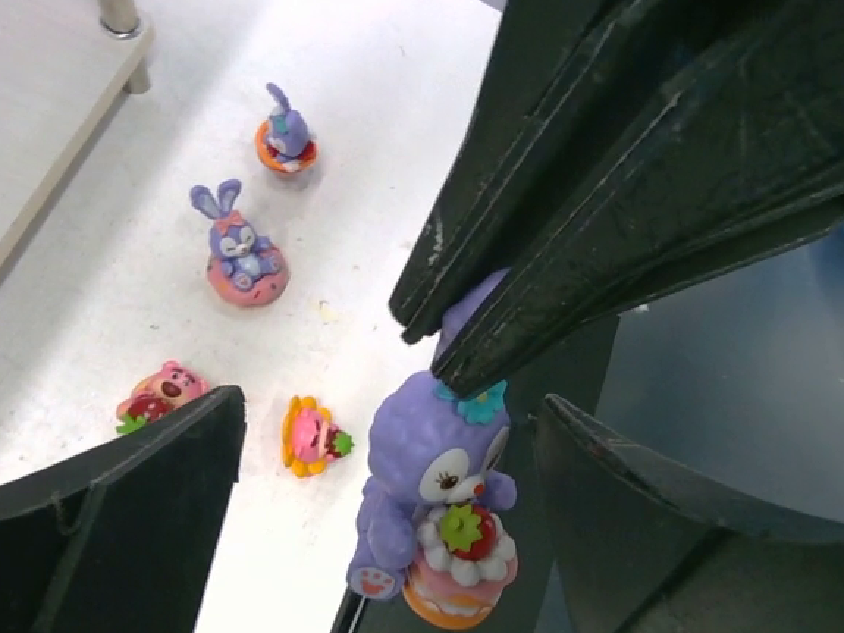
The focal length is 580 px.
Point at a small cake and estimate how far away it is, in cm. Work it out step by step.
Position in the image: (460, 573)
Edges: (417, 556), (512, 579)
Span in pixels = √((512 - 417)² + (579 - 556)²) = 98 px
True span ≈ 2.3 cm
Depth = focal length × true span / span in pixels = 580 × 2.3 / 98 = 13.6 cm
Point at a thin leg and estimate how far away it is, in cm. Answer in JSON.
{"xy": [121, 16], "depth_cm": 42.9}
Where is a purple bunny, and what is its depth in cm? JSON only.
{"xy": [241, 251], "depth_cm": 44.1}
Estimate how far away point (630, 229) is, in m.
0.070
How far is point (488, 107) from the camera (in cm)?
7.7
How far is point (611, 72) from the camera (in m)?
0.068
